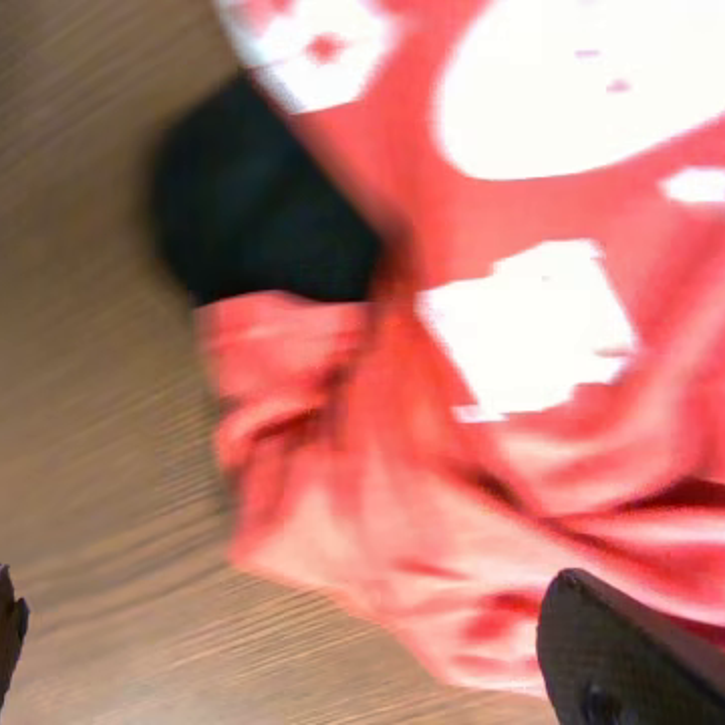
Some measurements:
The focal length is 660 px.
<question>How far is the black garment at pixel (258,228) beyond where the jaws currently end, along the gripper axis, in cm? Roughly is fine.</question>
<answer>14 centimetres</answer>
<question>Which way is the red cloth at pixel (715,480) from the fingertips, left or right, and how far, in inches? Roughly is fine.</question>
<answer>Right 5 inches</answer>
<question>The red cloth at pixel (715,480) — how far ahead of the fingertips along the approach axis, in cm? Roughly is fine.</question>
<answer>8 centimetres</answer>
